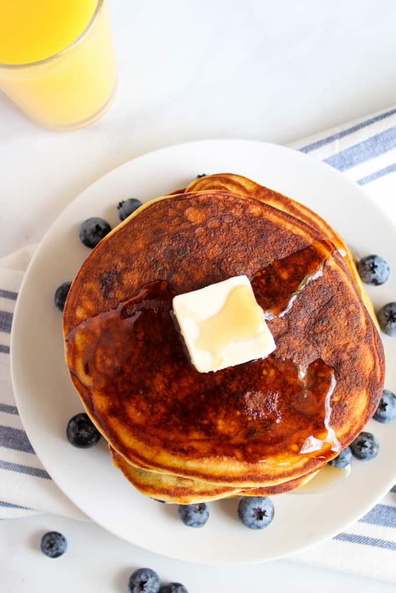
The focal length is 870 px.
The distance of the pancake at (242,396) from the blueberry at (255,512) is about 0.071 m.
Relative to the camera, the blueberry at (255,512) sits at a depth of 0.393 m.
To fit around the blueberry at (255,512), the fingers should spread 0.016 m.
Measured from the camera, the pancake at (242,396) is 0.352 m away.
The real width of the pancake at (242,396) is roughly 0.135 m.
